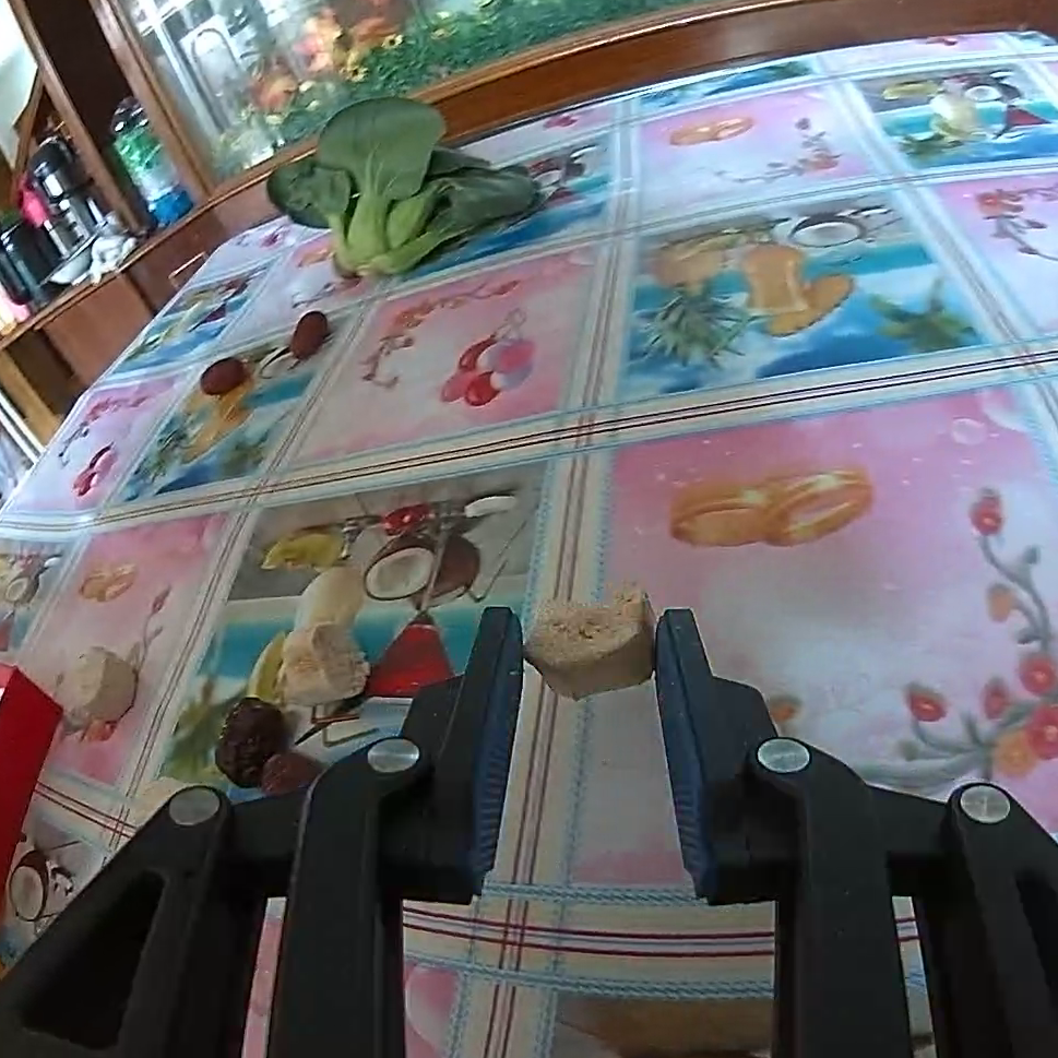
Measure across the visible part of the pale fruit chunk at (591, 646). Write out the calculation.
Physical size ≈ 1.7 cm
Edges: (583, 604), (600, 692)
Apparent size = √((600 - 583)² + (692 - 604)²) = 90 px
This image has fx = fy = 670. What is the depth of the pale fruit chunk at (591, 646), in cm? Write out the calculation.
Depth = focal length · physical size / apparent size = 670 · 1.7 / 90 = 12.7 cm
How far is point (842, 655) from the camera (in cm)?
13.5
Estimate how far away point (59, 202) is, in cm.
126.8
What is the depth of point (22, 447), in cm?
156.7
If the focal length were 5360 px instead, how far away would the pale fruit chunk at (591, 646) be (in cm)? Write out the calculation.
Depth = focal length · physical size / apparent size = 5360 · 1.7 / 90 = 101.2 cm
